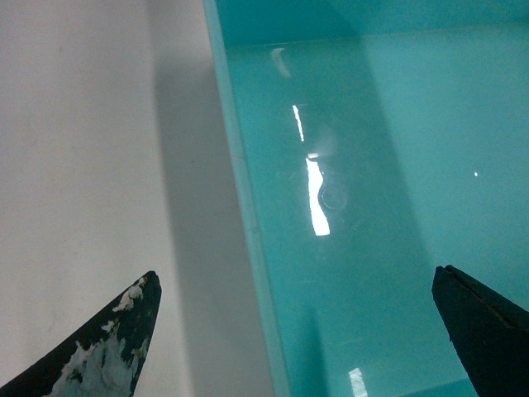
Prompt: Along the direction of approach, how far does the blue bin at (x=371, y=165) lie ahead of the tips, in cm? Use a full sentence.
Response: The forward distance from the fingertips along the tool axis to the blue bin at (x=371, y=165) is 11.6 cm.

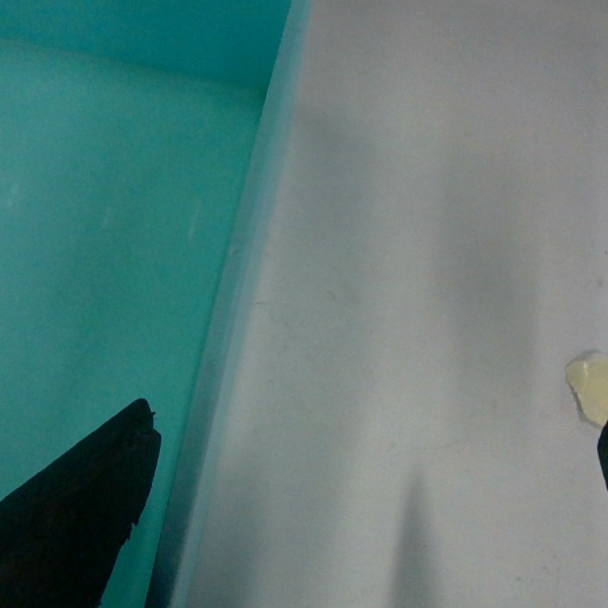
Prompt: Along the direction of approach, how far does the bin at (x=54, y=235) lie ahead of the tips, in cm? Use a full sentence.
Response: The forward distance from the fingertips along the tool axis to the bin at (x=54, y=235) is 10.2 cm.

